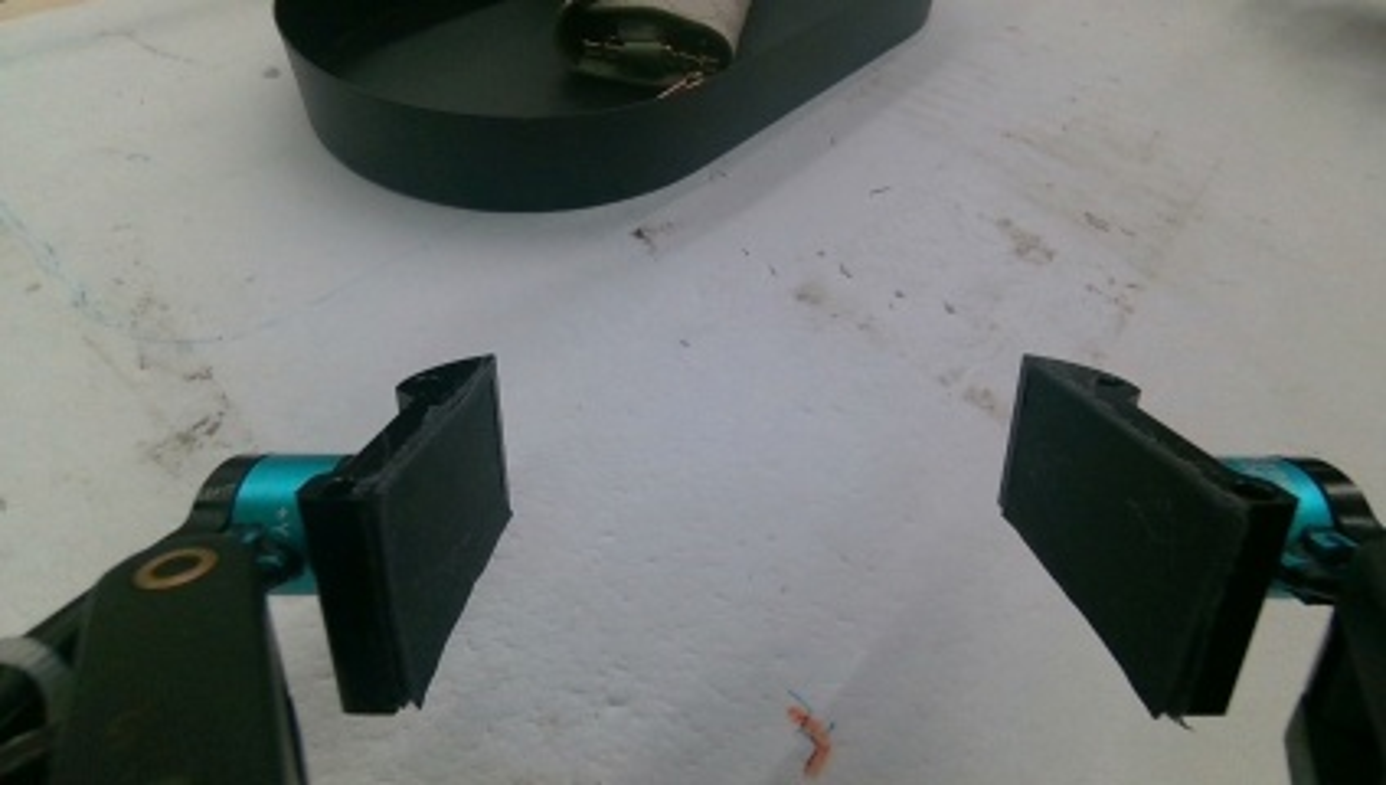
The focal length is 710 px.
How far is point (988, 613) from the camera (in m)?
0.14
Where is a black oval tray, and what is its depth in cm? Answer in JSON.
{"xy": [429, 70], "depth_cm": 25.3}
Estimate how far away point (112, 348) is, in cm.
16.4
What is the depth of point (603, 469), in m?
0.15
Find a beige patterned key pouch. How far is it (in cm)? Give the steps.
Pixel: (642, 40)
Opposite edges: (560, 44), (737, 44)
Size in pixels = 737 − 560 = 177 px
True size ≈ 6.3 cm
Distance = focal length × true size ÷ size in pixels = 710 × 6.3 ÷ 177 = 25.3 cm
